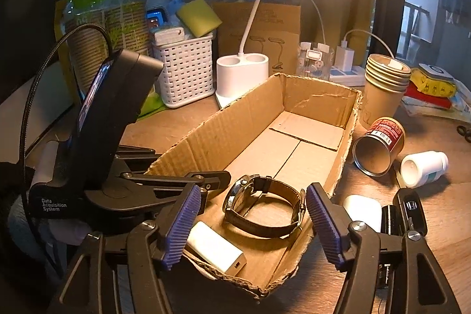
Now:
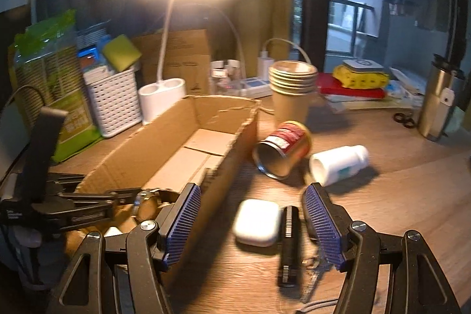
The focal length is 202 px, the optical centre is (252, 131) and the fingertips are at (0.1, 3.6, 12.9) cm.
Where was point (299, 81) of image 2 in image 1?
[397, 78]
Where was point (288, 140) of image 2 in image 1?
[391, 137]
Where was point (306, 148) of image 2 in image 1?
[400, 148]
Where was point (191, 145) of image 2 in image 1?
[278, 127]
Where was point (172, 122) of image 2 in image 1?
[263, 100]
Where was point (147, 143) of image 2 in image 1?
[237, 120]
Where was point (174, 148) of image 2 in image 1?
[260, 129]
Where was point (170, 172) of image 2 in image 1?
[257, 156]
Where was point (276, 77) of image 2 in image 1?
[375, 69]
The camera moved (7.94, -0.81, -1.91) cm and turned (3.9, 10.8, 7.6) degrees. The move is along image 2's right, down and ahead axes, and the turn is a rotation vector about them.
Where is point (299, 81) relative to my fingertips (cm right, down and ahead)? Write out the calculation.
Same point in image 1: (397, 78)
Lens distortion: too large to triangulate
Depth by eye ≈ 27.2 cm
Right of the camera ≈ 6.6 cm
Down from the camera ≈ -7.1 cm
From the fingertips = (right, down, depth) - fingertips = (6.6, -7.1, 27.2) - (0.1, 3.6, 12.9) = (6.5, -10.7, 14.3) cm
If I closed now, would that point be between the fingertips? no
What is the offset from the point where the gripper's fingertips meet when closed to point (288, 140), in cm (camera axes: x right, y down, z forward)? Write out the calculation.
Same point in image 1: (391, 137)
Lens distortion: too large to triangulate
Depth by eye ≈ 24.2 cm
Right of the camera = (x - centre x) · depth / focal length = (288 - 252) · 24.2 / 202 = 4.3 cm
Down from the camera = (y - centre y) · depth / focal length = (140 - 131) · 24.2 / 202 = 1.1 cm
From the fingertips = (right, down, depth) - fingertips = (4.3, 1.1, 24.2) - (0.1, 3.6, 12.9) = (4.2, -2.5, 11.3) cm
If I closed now, would that point be between the fingertips? no
